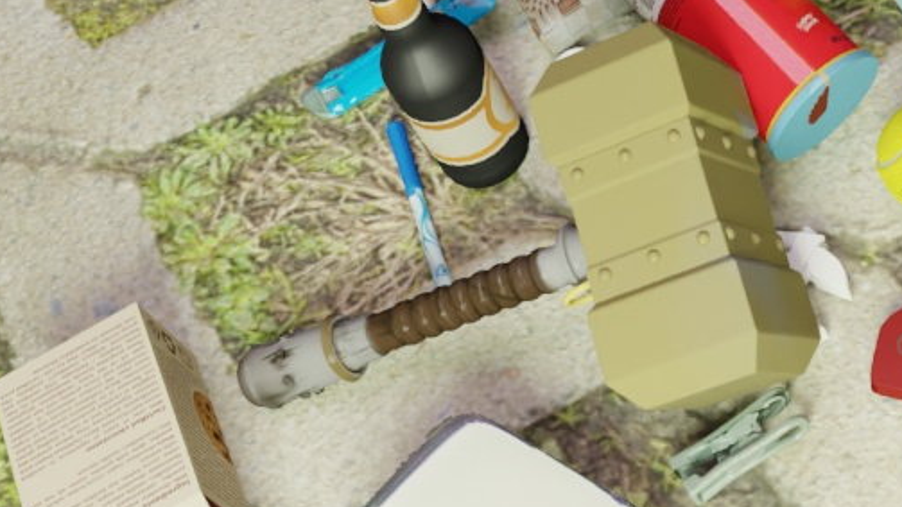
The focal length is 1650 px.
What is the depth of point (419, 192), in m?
1.006
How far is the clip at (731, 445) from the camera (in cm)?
87.3
